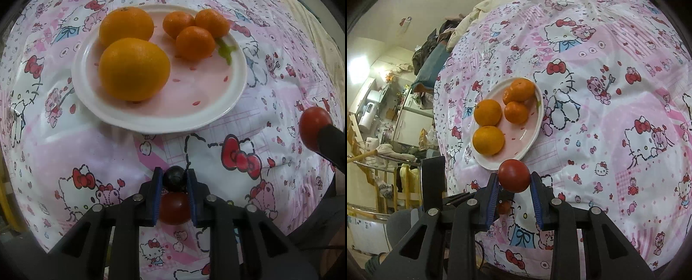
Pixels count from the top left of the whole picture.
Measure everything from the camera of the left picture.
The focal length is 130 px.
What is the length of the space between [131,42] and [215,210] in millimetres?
129

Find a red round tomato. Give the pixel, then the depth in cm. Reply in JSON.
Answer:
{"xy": [173, 209], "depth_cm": 9.9}

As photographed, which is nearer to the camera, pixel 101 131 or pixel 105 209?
pixel 105 209

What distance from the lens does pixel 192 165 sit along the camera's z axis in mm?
128

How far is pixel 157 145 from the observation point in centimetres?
12.5

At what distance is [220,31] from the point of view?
11.1 centimetres

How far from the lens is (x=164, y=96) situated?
12.8 cm

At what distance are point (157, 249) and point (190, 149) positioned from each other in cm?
11.1

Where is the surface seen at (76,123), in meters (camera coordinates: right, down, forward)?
(-0.094, -0.016, 0.106)

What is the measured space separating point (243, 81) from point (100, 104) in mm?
142

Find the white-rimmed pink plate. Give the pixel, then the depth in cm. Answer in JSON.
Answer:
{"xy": [216, 112], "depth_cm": 11.0}

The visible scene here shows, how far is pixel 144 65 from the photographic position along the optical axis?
8.5cm

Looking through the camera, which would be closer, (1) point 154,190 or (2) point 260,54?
(1) point 154,190

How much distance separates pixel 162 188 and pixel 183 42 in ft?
0.481

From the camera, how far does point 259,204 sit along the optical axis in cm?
11.8

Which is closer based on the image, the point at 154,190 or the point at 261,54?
the point at 154,190

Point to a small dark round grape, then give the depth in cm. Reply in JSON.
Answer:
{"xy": [174, 179], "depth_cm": 10.9}

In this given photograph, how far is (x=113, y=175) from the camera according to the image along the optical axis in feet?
0.369

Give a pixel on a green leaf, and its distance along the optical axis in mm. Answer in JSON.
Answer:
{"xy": [225, 51], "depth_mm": 134}

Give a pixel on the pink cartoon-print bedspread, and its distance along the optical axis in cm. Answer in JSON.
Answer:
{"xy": [86, 147], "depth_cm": 10.5}

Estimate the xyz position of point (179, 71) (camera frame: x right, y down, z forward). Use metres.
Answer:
(0.008, -0.077, 0.136)

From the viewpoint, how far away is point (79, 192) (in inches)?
3.79
